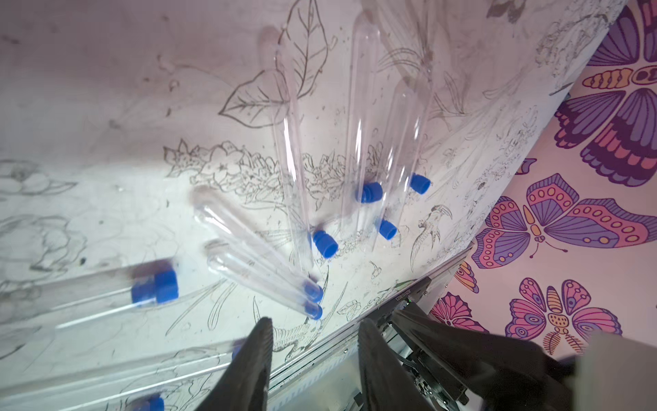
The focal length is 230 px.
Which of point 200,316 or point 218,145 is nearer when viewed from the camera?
point 218,145

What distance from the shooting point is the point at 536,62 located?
10.88 inches

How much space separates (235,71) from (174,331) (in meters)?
0.164

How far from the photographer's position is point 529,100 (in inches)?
12.81

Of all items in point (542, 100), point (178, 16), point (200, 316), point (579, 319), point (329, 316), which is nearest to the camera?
point (178, 16)

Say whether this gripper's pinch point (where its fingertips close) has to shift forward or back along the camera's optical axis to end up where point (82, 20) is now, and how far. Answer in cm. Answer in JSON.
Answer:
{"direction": "back", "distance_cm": 2.2}

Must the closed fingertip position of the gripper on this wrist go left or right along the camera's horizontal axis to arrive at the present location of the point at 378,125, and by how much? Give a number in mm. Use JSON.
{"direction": "right", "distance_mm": 46}

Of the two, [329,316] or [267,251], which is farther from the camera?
[329,316]

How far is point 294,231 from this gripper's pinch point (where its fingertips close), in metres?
0.090

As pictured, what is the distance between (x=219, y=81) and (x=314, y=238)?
4.96 inches

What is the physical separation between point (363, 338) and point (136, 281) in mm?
123

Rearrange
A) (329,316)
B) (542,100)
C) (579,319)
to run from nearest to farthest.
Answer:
(329,316), (542,100), (579,319)

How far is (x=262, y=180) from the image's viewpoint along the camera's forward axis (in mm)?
140

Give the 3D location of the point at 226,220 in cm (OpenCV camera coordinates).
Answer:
(-5.5, 1.1, 14.0)

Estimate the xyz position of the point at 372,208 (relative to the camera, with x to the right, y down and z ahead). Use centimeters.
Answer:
(5.4, 0.6, 22.7)

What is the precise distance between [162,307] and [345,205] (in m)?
0.146

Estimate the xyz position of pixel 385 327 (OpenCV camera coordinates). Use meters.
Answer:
(0.131, 0.230, 0.447)

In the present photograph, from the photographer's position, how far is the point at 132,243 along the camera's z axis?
0.116m

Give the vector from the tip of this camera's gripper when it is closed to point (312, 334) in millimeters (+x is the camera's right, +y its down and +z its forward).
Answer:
(-7, 114, 209)

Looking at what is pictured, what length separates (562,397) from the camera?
122mm

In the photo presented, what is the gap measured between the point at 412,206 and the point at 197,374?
0.899ft

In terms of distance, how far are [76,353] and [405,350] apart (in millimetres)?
511

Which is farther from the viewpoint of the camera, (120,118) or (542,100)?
(542,100)

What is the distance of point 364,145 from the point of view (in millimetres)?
175

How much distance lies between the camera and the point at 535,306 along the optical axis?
0.530 meters

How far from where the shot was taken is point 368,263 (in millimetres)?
292

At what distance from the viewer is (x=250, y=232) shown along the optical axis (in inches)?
6.13
